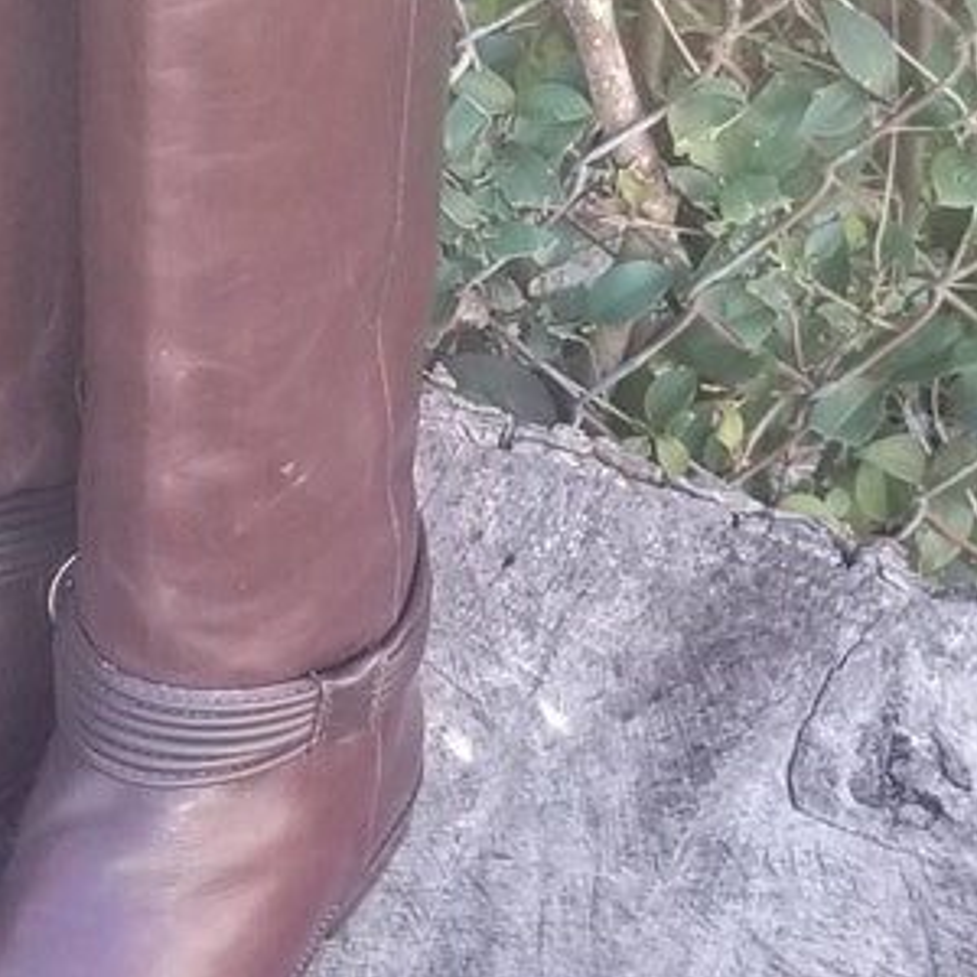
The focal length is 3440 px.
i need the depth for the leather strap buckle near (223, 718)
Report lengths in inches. 42
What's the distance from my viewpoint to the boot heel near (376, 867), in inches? 44
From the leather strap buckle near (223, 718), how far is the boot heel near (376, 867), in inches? 4
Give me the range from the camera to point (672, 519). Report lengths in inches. 49
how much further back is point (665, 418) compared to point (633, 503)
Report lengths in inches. 11
